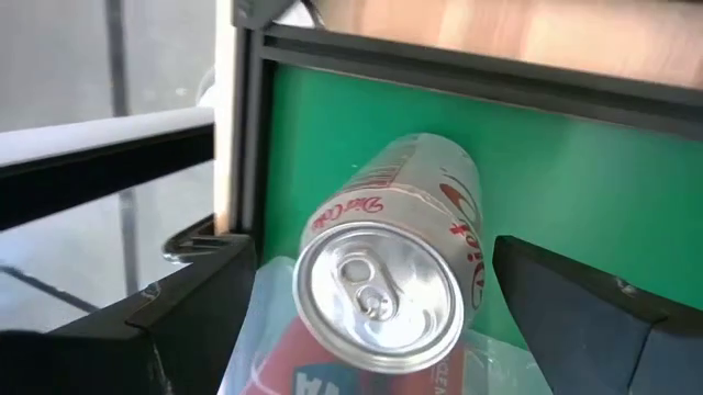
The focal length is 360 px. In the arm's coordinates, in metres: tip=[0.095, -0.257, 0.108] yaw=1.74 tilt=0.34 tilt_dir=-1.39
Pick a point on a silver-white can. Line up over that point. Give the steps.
Silver-white can: at (397, 279)
Where the gripper would land: (384, 257)
Error right in the image ≈ 0.004 m
Error up in the image ≈ -0.005 m
Image right, in the arm's axes = (cos(yaw), sin(yaw)) = (cos(1.74), sin(1.74)) = (-0.168, 0.986)
Image up, in the arm's axes = (-sin(yaw), cos(yaw)) = (-0.986, -0.168)
Move = error right × image right + error up × image up = 0.004 × (-0.168, 0.986) + (-0.005) × (-0.986, -0.168) = (0.004, 0.005) m
Goal = tip + move = (0.095, -0.257) + (0.004, 0.005) = (0.099, -0.252) m
Distance to move = √(0.004² + 0.005²) = 0.006 m
Lined up already (within 0.02 m)? 0.006 < 0.02, so yes
